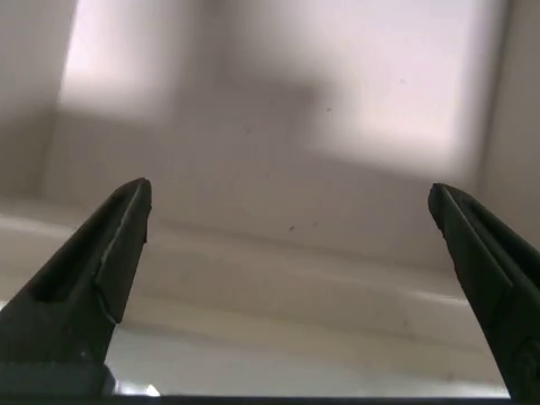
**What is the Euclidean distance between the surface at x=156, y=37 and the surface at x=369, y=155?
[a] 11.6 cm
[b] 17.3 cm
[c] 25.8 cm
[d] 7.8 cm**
b

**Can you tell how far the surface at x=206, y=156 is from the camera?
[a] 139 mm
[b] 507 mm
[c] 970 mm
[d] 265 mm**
d

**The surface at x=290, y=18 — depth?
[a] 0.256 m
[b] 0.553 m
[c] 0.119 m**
a

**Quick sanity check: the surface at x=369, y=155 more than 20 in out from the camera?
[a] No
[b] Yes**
a

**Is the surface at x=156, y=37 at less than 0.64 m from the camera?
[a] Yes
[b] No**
a

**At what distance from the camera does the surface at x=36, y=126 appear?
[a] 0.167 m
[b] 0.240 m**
b

